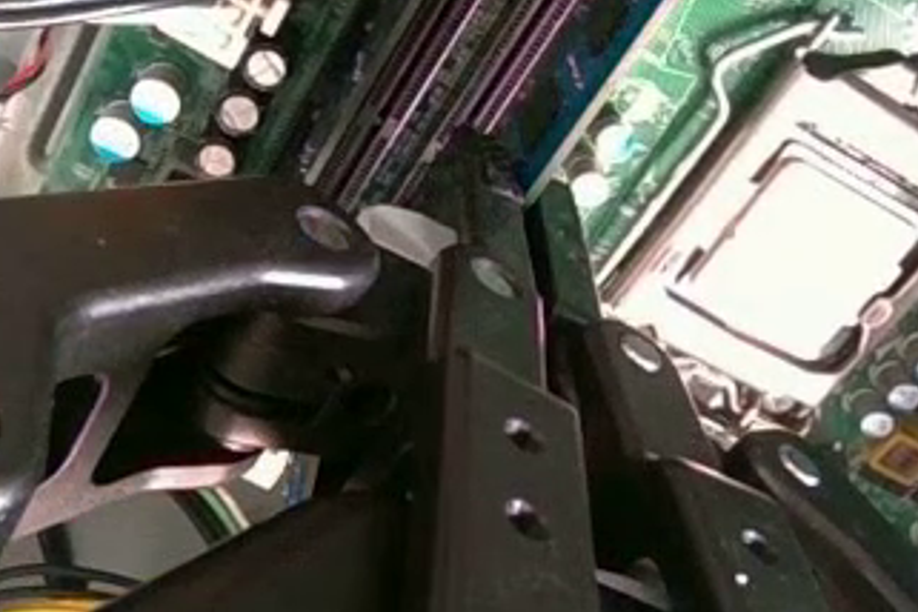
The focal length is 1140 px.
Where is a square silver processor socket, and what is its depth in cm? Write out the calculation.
Pixel: (836, 207)
Opposite edges: (698, 359), (916, 113)
Size in the image = sqrt((916 - 698)**2 + (359 - 113)**2) = 329 px
True size ~ 5.5 cm
Distance = focal length * true size / size in the image = 1140 * 5.5 / 329 = 19.1 cm
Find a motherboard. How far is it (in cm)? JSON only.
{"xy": [907, 44], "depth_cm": 17.8}
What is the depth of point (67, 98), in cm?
19.1
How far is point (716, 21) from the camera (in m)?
0.177
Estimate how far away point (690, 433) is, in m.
0.117
